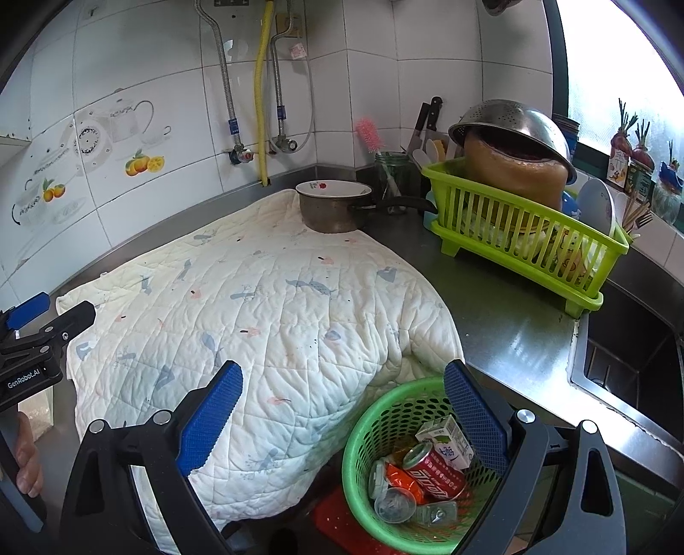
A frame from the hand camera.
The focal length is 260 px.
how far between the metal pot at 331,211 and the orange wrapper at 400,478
about 544 millimeters
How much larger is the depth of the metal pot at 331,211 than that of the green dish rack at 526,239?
about 202 millimeters
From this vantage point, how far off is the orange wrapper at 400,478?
about 337 millimeters
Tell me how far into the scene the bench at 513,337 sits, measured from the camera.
about 341 millimeters
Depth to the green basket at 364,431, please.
about 321 millimeters
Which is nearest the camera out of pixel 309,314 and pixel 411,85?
pixel 309,314
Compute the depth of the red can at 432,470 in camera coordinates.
about 320 millimeters
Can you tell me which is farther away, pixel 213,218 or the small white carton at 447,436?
pixel 213,218
